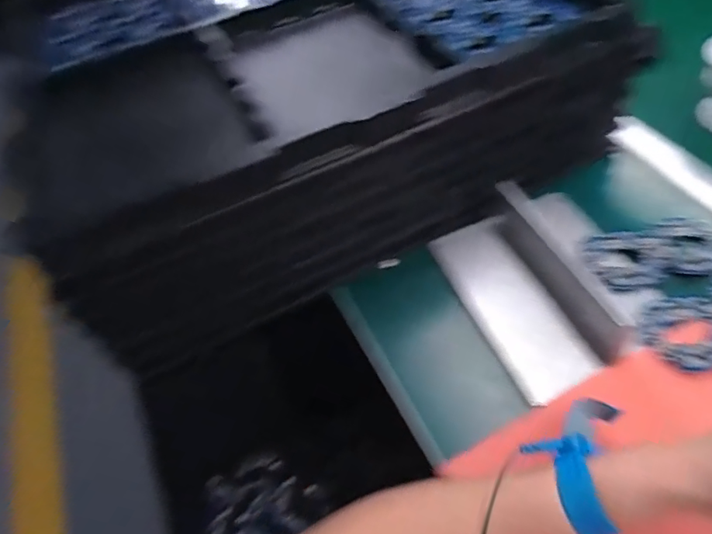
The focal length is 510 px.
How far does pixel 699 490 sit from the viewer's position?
0.685ft

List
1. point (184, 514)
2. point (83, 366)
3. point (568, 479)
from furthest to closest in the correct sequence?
point (83, 366) > point (184, 514) > point (568, 479)

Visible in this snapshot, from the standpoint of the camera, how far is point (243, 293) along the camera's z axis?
0.442 m

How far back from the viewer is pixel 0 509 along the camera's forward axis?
1427 millimetres

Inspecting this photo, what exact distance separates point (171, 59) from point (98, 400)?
93.1 centimetres

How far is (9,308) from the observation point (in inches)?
53.17

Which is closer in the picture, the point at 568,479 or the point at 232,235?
the point at 568,479

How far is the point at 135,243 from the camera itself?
380 mm

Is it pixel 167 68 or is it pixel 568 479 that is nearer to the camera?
pixel 568 479

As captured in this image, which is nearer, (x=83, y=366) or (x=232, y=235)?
(x=232, y=235)

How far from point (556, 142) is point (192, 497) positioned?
0.713 meters

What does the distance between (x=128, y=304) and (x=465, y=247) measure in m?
0.276

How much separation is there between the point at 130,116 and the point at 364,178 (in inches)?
8.56

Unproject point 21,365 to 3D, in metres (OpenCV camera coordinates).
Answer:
(-0.787, 0.240, 1.358)

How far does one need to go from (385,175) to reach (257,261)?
0.125m

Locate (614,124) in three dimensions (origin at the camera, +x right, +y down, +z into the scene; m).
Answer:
(0.277, -0.152, 0.510)

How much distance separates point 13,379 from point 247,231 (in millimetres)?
1223

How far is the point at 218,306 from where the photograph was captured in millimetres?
440

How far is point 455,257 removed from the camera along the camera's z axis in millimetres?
454

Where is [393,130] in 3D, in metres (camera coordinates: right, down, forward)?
(0.032, -0.108, 0.404)

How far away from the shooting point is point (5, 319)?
4.495 feet

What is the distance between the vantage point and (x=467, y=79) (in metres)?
0.408

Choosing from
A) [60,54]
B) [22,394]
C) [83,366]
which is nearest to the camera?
[60,54]
